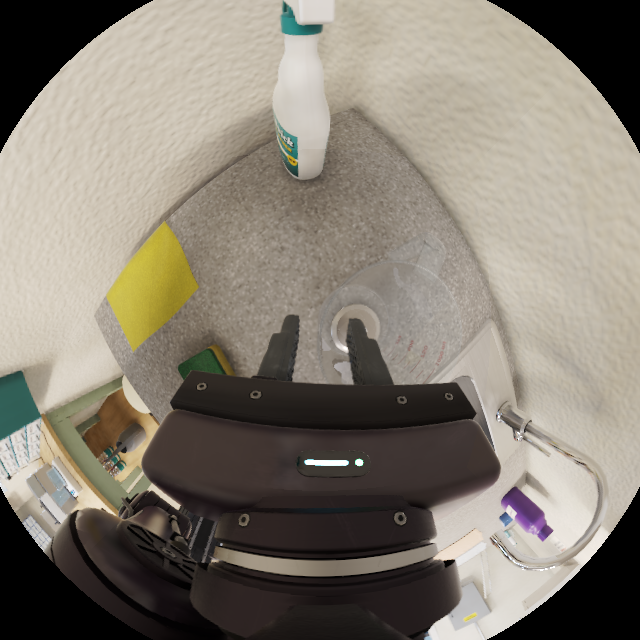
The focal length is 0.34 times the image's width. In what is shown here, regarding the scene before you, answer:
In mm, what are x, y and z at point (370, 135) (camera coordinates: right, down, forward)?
(84, -307, 264)

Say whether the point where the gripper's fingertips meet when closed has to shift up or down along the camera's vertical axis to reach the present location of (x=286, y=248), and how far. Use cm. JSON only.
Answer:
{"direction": "up", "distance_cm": 10.1}

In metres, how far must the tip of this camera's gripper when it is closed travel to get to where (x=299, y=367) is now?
0.146

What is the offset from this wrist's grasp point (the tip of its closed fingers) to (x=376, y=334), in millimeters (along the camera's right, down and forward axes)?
(74, 13, 122)

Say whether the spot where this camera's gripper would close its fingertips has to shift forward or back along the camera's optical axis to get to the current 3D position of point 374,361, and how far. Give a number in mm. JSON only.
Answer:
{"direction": "back", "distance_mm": 53}

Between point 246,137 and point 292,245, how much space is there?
324 millimetres

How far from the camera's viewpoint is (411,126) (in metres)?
0.209

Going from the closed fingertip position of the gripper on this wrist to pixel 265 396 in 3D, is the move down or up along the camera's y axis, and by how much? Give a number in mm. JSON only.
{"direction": "down", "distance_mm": 19}

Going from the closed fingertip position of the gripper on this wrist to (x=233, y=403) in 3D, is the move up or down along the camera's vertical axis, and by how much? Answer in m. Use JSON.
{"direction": "down", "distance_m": 0.021}

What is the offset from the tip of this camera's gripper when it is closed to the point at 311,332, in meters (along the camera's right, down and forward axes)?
(-0.014, 0.011, 0.126)

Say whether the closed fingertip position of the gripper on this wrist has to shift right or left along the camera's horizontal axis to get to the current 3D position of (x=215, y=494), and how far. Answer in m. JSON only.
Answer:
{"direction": "left", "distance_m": 0.027}

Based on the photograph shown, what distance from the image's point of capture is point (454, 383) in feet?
0.251

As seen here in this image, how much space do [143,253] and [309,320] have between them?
0.287m

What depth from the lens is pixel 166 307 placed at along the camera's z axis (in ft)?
0.882

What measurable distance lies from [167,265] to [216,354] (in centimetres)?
15.6

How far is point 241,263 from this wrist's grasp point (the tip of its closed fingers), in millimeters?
174

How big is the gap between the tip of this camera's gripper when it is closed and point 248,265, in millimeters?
167

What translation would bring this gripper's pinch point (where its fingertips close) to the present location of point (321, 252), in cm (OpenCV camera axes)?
(0.0, -9.6, 11.6)

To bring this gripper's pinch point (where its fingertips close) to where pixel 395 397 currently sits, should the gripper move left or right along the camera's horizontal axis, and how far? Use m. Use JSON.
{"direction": "right", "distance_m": 0.024}

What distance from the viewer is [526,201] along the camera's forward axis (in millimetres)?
145
